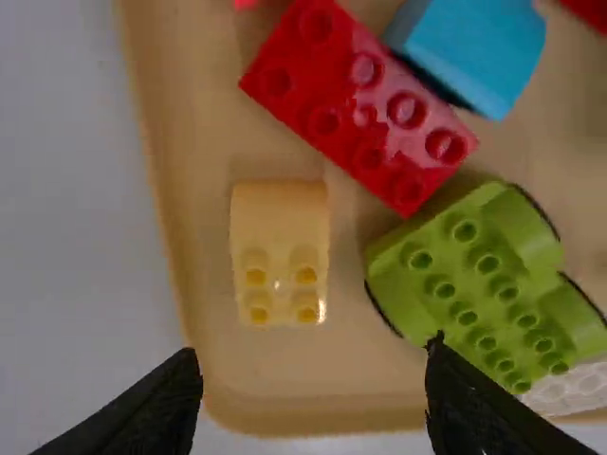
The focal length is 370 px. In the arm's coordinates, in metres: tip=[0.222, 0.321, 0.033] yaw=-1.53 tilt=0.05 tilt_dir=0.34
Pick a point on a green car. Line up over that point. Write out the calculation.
Green car: at (484, 289)
Where the gripper would land: (314, 283)
Gap right in the picture ≈ 0.060 m
Gap up in the picture ≈ -0.001 m
Picture right, in the arm's axes = (cos(yaw), sin(yaw)) = (cos(-1.53), sin(-1.53)) = (0.041, -0.999)
Picture up, in the arm's axes = (-sin(yaw), cos(yaw)) = (0.999, 0.041)
Move = gap right · picture right + gap up · picture up = 0.060 · (0.041, -0.999) + (-0.001) · (0.999, 0.041) = (0.001, -0.060) m
Target = tip + move = (0.222, 0.321) + (0.001, -0.060) = (0.223, 0.261) m
Length of the move = √(0.001² + (-0.060)²) = 0.060 m
Lined up already (within 0.02 m)? 0.060 ≥ 0.02, so no
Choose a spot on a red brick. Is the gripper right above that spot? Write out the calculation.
Red brick: at (356, 104)
Where the gripper would land: (314, 283)
Gap right in the picture ≈ 0.011 m
Gap up in the picture ≈ 0.061 m
Picture right, in the arm's axes = (cos(yaw), sin(yaw)) = (cos(-1.53), sin(-1.53)) = (0.041, -0.999)
Picture up, in the arm's axes = (-sin(yaw), cos(yaw)) = (0.999, 0.041)
Move = gap right · picture right + gap up · picture up = 0.011 · (0.041, -0.999) + 0.061 · (0.999, 0.041) = (0.061, -0.008) m
Target = tip + move = (0.222, 0.321) + (0.061, -0.008) = (0.283, 0.313) m
Length of the move = √(0.061² + (-0.008)²) = 0.062 m
Lined up (within 0.02 m)? 0.062 ≥ 0.02, so no
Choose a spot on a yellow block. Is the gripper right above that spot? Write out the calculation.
Yellow block: at (281, 257)
Where the gripper would land: (314, 283)
Gap right in the picture ≈ -0.012 m
Gap up in the picture ≈ 0.010 m
Picture right, in the arm's axes = (cos(yaw), sin(yaw)) = (cos(-1.53), sin(-1.53)) = (0.041, -0.999)
Picture up, in the arm's axes = (-sin(yaw), cos(yaw)) = (0.999, 0.041)
Move = gap right · picture right + gap up · picture up = -0.012 · (0.041, -0.999) + 0.010 · (0.999, 0.041) = (0.009, 0.012) m
Target = tip + move = (0.222, 0.321) + (0.009, 0.012) = (0.231, 0.333) m
Length of the move = √(0.009² + 0.012²) = 0.015 m
Lined up (within 0.02 m)? 0.015 < 0.02, so yes
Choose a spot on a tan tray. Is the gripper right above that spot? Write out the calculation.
Tan tray: at (323, 417)
Where the gripper would land: (314, 283)
Gap right in the picture ≈ 0.004 m
Gap up in the picture ≈ -0.091 m
Picture right, in the arm's axes = (cos(yaw), sin(yaw)) = (cos(-1.53), sin(-1.53)) = (0.041, -0.999)
Picture up, in the arm's axes = (-sin(yaw), cos(yaw)) = (0.999, 0.041)
Move = gap right · picture right + gap up · picture up = 0.004 · (0.041, -0.999) + (-0.091) · (0.999, 0.041) = (-0.091, -0.008) m
Target = tip + move = (0.222, 0.321) + (-0.091, -0.008) = (0.131, 0.313) m
Length of the move = √((-0.091)² + (-0.008)²) = 0.091 m
Lined up (within 0.02 m)? 0.091 ≥ 0.02, so no
